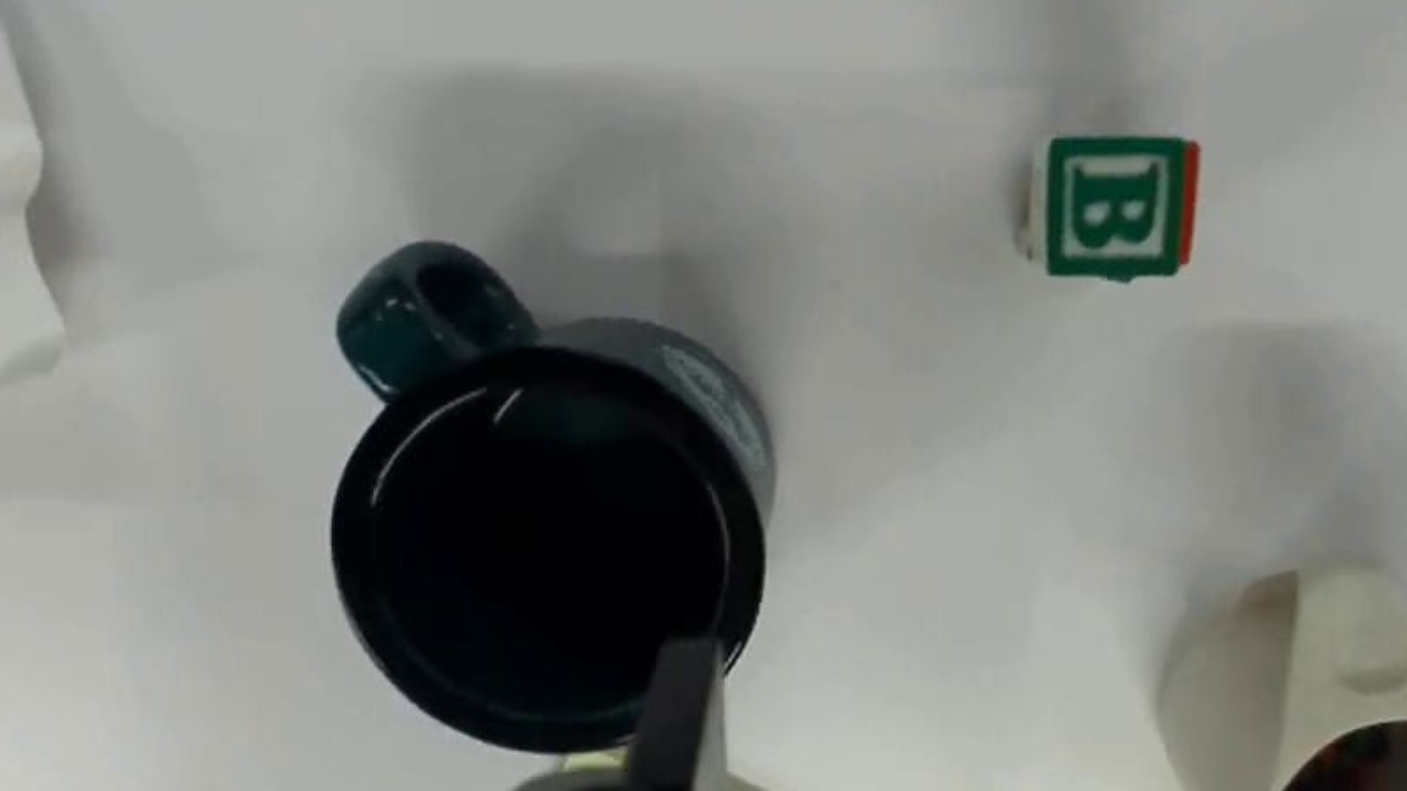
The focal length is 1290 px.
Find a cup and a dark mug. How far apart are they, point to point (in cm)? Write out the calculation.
Cup: pixel (1291, 677), depth: about 31.6 cm
Dark mug: pixel (554, 483), depth: about 38.2 cm
Gap in the image plane: about 20.0 cm
Depth gap = 38.2 - 31.6 = 6.6 cm
Straight-line distance = sqrt(gap in the image plane^2 + depth gap^2) = sqrt(20.0^2 + 6.6^2) = 21.1 cm
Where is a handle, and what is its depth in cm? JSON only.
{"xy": [429, 312], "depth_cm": 30.6}
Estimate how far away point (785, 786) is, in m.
0.423
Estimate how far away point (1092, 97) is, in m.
0.355
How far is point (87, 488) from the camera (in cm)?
40.3
